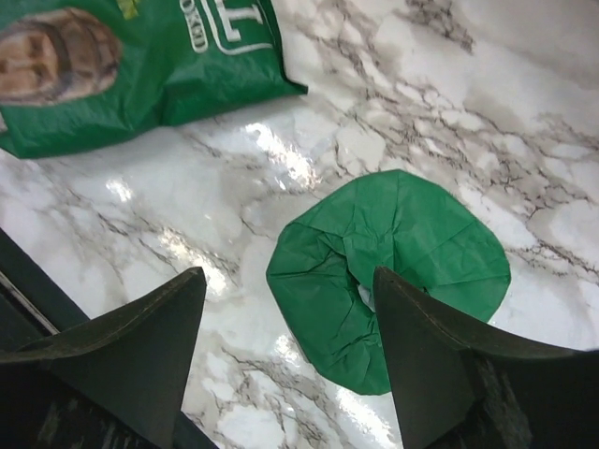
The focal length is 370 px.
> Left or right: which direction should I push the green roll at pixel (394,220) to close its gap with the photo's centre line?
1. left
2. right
1.
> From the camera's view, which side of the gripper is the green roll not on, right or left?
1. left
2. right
1.
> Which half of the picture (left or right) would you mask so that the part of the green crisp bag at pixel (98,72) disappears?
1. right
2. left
2.
